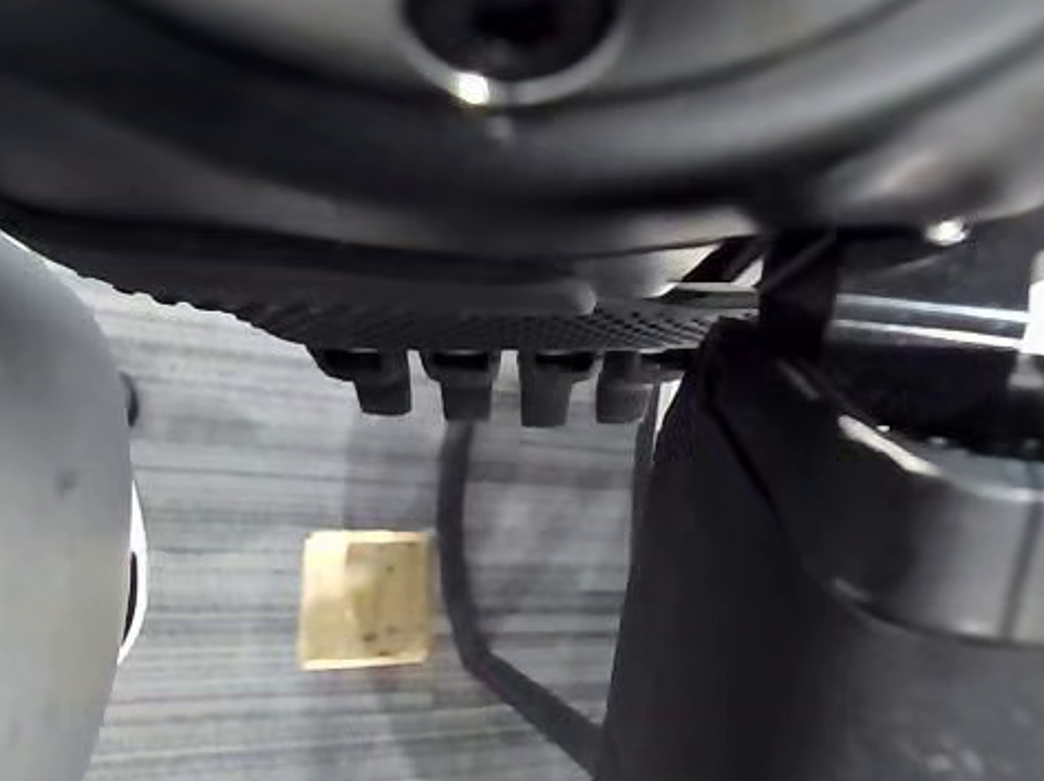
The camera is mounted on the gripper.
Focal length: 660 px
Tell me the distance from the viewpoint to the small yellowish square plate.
0.612 metres
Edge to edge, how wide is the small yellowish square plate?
0.119 metres
